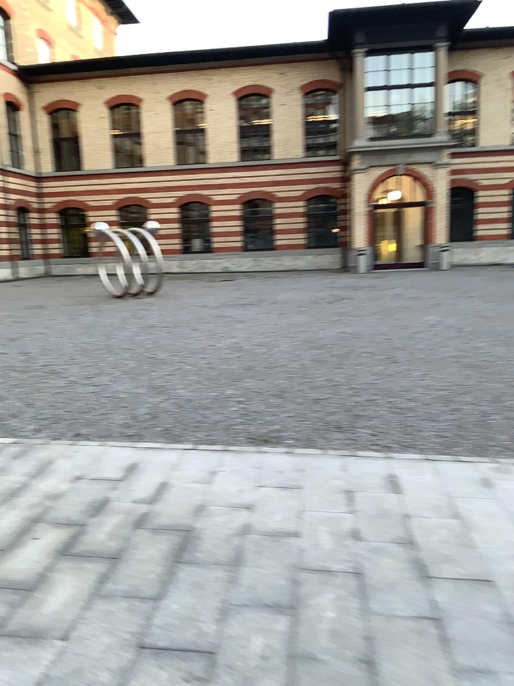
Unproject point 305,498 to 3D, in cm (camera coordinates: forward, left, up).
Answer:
(346, -30, -99)

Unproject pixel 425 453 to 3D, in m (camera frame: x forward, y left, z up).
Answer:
(4.26, -1.27, -0.88)

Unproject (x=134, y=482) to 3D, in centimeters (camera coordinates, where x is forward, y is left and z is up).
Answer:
(368, 79, -95)

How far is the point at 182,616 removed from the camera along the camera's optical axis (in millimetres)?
2371

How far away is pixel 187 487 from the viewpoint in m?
3.61

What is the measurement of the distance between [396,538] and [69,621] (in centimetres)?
163

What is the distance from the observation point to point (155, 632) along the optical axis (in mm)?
2270

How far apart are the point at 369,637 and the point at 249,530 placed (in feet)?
3.20

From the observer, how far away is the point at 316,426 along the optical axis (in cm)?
480

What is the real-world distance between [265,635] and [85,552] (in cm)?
108

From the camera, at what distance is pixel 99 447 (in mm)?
4340

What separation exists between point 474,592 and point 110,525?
1870mm

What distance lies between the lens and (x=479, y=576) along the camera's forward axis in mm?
2639

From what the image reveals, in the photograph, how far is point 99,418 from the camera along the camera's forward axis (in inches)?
195

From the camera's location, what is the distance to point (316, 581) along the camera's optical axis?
2611 mm

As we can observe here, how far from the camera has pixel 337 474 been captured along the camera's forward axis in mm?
3834
